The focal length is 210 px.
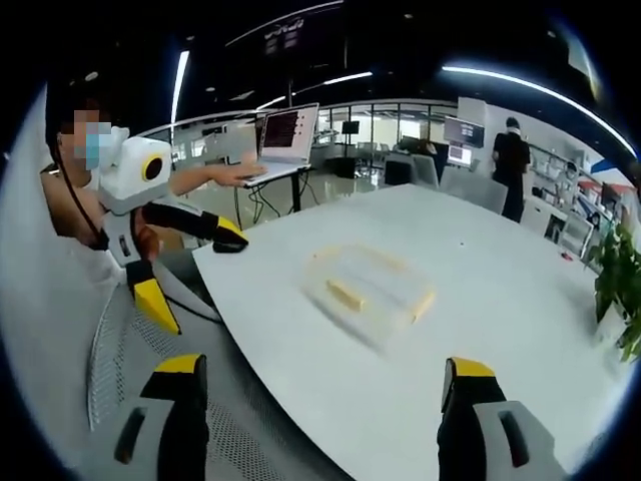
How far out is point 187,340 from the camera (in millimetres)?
216

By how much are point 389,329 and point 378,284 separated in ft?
0.353

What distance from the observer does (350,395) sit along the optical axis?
20.9 centimetres

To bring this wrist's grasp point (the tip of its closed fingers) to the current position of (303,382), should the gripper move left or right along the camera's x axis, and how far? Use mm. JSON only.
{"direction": "left", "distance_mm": 34}

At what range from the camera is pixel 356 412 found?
0.190 meters

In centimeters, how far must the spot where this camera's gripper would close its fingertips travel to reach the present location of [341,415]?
13.7

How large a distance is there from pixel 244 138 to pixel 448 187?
215.41 inches

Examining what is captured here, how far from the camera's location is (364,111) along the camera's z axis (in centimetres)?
496.1

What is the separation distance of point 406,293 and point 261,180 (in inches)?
20.06

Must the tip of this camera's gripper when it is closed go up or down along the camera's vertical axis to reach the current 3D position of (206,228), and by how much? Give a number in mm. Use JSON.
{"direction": "up", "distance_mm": 87}

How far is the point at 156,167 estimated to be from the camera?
0.143 meters

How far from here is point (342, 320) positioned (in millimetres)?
313

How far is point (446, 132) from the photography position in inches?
83.43

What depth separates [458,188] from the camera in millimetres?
1035

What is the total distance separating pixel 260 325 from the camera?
305mm

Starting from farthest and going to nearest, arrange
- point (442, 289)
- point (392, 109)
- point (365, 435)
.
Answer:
point (392, 109) > point (442, 289) > point (365, 435)

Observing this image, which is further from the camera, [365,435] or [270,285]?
[270,285]

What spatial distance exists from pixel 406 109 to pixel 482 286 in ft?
19.382

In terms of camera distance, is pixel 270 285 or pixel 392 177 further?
pixel 392 177

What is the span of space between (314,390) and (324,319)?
0.119 meters

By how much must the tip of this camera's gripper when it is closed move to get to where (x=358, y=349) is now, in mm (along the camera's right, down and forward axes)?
(38, 72, 140)

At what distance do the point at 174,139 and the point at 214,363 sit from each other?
244.40 inches

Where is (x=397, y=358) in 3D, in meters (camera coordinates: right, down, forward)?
(0.101, 0.138, 0.249)

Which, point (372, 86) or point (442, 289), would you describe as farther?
point (372, 86)

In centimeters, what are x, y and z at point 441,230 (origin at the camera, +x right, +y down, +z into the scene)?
(37.2, -8.0, 58.2)

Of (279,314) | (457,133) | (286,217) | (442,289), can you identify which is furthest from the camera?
(457,133)

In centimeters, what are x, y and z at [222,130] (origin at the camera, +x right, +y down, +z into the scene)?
(-269.0, -341.2, 451.8)
